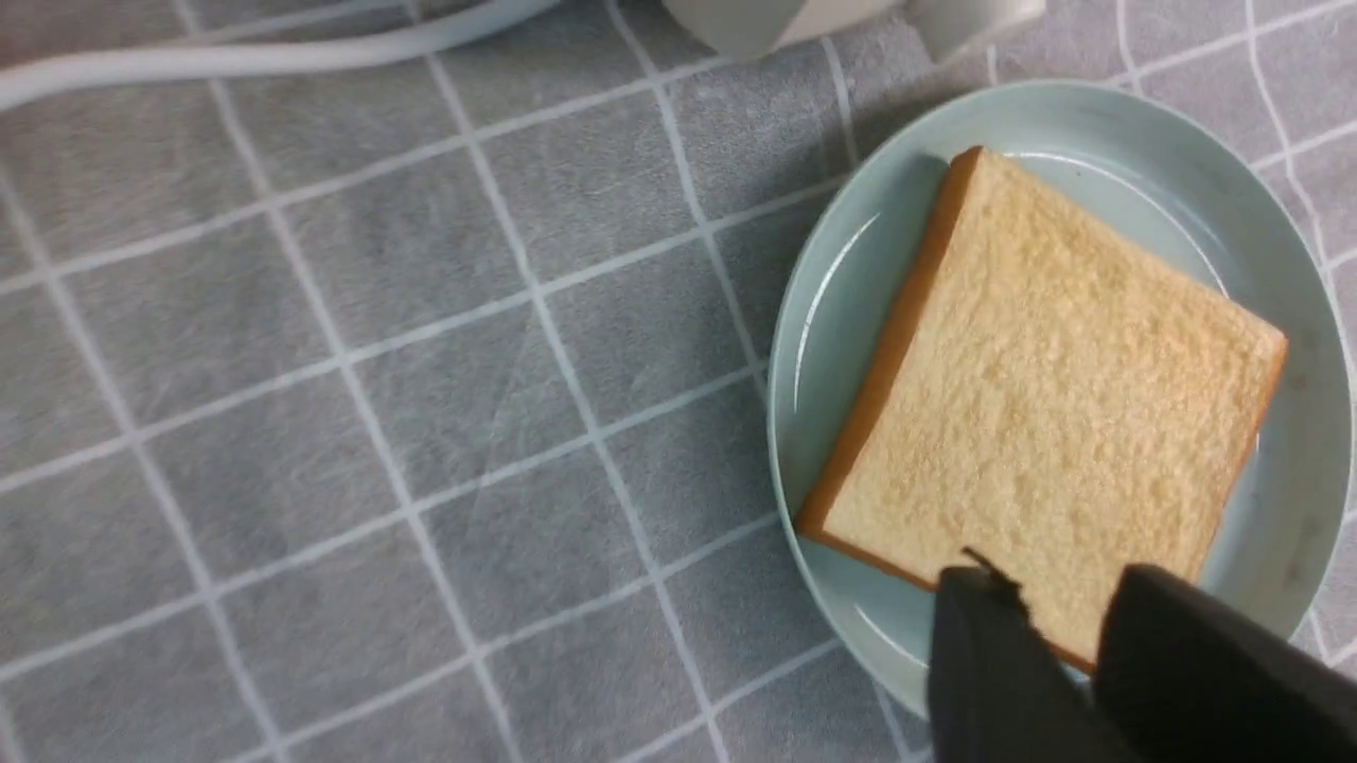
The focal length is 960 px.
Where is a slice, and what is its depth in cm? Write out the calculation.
Position in the image: (1051, 393)
Edges: (878, 341), (1230, 494)
Size in the image = √((1230 − 878)² + (494 − 341)²) = 384 px
Actual size ≈ 10.8 cm
Depth = focal length × actual size / size in the image = 960 × 10.8 / 384 = 27.0 cm
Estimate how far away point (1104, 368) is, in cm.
25.2
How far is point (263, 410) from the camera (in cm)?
20.8
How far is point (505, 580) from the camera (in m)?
0.223
